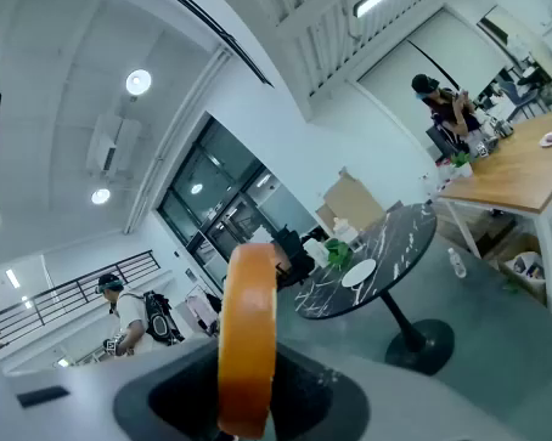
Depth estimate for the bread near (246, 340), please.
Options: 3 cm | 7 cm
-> 7 cm
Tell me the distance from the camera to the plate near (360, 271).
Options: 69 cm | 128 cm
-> 69 cm
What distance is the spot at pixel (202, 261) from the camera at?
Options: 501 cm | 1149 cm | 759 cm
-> 501 cm
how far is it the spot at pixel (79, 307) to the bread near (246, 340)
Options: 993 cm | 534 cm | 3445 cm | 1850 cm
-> 534 cm
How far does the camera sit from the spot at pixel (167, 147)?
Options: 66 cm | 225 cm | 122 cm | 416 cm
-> 416 cm
